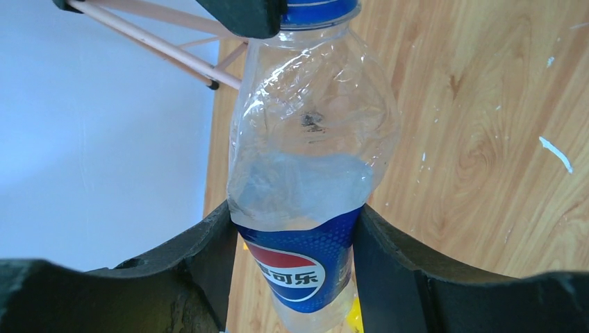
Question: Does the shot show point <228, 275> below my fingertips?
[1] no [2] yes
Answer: [2] yes

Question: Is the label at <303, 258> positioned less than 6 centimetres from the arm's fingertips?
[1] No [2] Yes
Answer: [2] Yes

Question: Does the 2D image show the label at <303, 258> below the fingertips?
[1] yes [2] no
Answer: [1] yes

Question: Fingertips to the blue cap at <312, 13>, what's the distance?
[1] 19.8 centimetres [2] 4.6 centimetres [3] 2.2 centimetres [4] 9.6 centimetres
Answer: [4] 9.6 centimetres

